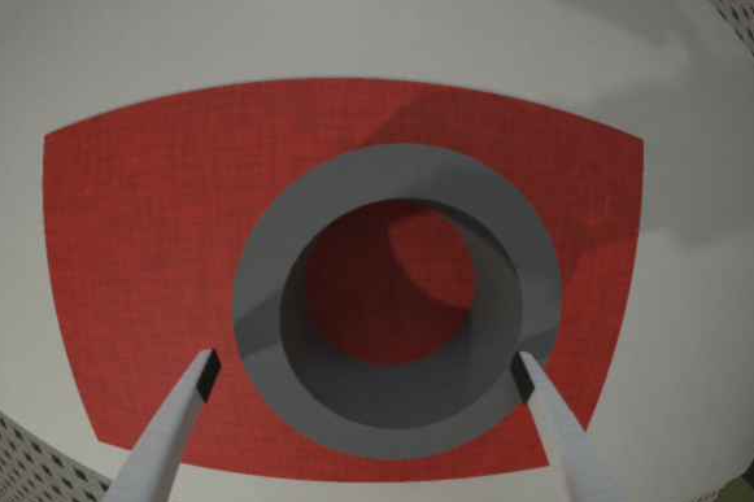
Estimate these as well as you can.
Input: In this wrist-cam shot, is the roll of tape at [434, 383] right of the fingers?
Output: yes
Input: Check the distance from my fingertips to the surface at [318, 39].
Output: ~5.3 in
Input: Does the TCP fall short of the surface at [135, 23] after 2 in along its heading?
Output: yes
Input: my fingertips and the surface at [334, 457], less than 2 in apart?
Output: no
